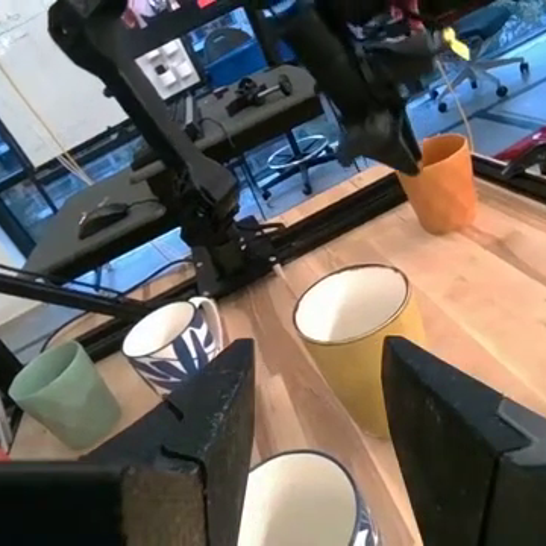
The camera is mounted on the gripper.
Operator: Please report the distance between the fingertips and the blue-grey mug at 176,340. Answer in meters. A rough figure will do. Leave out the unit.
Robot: 0.37
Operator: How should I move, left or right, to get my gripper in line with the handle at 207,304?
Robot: left
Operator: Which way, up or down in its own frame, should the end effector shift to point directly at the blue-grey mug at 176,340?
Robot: down
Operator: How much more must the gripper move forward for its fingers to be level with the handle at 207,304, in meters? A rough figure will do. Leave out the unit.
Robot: 0.40
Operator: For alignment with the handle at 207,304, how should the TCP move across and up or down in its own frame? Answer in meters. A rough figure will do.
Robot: 0.09 to the left, 0.16 down
